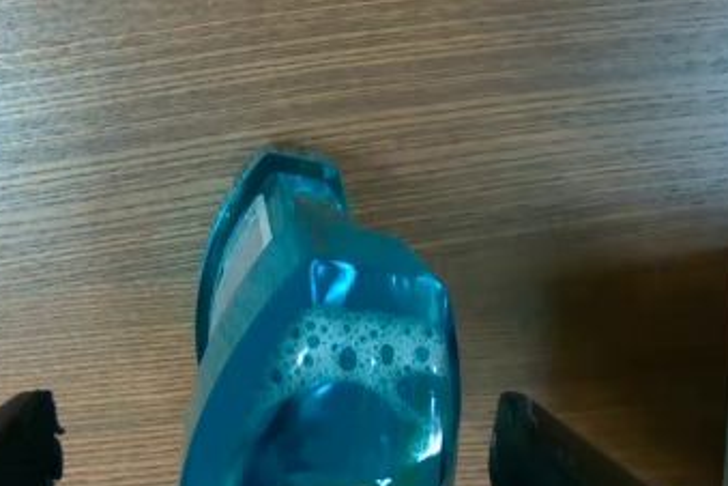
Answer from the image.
(1) Give the distance from the end effector fingertips to the blue Listerine bottle located at (323, 424). Tell me briefly.
Solution: The separation between the fingertips and the blue Listerine bottle located at (323, 424) measures 0.010 m.
